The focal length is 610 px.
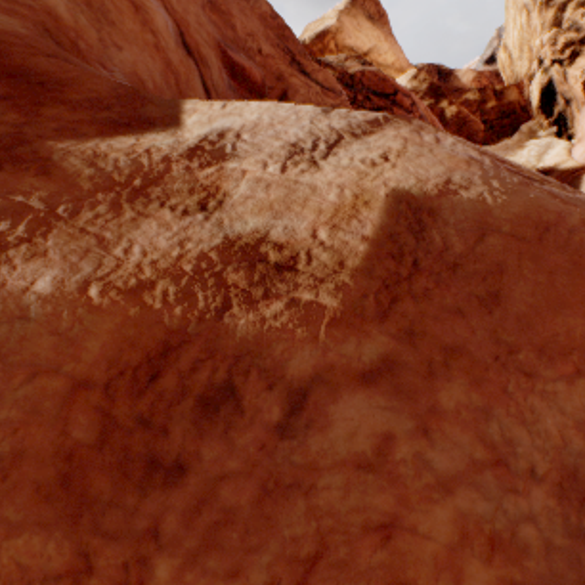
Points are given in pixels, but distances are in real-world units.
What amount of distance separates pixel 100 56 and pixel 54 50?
121 centimetres

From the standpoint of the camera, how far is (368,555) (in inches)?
74.0

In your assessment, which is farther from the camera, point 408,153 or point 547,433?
point 408,153

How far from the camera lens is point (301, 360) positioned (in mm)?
2080

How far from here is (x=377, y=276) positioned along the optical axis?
91.2 inches

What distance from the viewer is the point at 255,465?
6.41ft

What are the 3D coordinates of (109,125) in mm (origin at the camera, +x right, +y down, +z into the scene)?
(-898, -831, 3028)

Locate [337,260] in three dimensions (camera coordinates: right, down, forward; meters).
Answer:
(0.18, -0.12, 2.33)

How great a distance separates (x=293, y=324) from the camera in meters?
2.14

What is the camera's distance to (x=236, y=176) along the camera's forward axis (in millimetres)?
2684

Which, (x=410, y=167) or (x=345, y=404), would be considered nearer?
(x=345, y=404)

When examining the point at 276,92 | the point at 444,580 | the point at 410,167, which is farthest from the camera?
the point at 276,92

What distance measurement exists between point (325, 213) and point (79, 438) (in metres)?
1.25

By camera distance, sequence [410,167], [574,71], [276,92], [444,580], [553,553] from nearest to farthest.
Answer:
1. [444,580]
2. [553,553]
3. [410,167]
4. [276,92]
5. [574,71]

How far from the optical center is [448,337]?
2240mm

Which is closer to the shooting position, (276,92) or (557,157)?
(276,92)

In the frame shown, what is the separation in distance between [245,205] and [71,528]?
1346mm

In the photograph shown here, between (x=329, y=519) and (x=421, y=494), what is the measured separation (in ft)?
0.99

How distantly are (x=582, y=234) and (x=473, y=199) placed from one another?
1.58 ft

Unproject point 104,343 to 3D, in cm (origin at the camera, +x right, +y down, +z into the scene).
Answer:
(-64, 17, 212)

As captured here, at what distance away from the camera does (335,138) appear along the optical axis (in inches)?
117

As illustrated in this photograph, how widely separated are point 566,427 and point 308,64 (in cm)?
1000

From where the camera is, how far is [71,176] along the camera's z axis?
8.51 ft
